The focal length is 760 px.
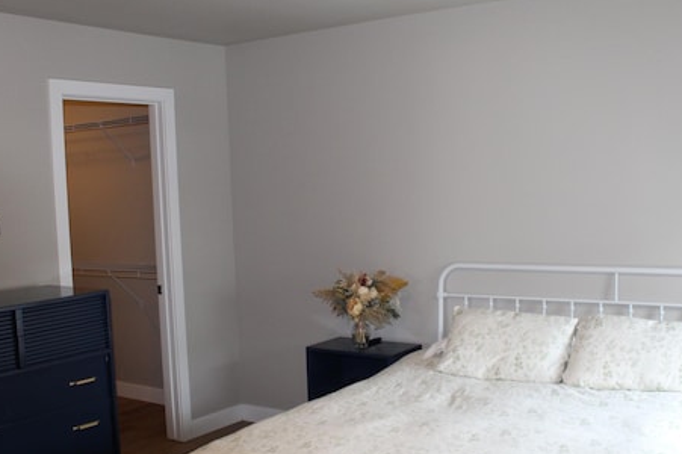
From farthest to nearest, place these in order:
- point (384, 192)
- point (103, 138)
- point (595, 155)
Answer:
point (103, 138) > point (384, 192) > point (595, 155)

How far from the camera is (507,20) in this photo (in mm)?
3717

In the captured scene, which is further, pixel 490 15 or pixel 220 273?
pixel 220 273

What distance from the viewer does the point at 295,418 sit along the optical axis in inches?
110

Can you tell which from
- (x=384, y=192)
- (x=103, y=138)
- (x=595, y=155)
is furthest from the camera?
(x=103, y=138)

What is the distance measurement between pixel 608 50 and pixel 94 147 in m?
3.52

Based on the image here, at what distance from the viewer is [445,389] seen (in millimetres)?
3116

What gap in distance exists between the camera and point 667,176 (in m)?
3.34

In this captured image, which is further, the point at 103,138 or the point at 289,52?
the point at 103,138

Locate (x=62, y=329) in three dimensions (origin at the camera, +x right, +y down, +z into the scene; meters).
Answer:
(-1.21, 0.45, 3.30)

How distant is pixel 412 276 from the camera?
4090 millimetres

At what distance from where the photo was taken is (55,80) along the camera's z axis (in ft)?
12.5

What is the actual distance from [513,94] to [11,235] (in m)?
2.51

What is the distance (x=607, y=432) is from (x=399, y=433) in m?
0.69

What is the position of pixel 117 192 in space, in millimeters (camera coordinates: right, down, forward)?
(-1560, -237, 5280)

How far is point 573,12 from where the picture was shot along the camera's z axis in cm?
353

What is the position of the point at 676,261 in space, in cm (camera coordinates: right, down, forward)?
(148, 15, 333)

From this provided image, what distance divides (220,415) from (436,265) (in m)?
1.73

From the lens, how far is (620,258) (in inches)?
136

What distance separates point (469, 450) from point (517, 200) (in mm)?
1659

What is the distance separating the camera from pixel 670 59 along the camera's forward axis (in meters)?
3.32

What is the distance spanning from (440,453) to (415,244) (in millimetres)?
1821
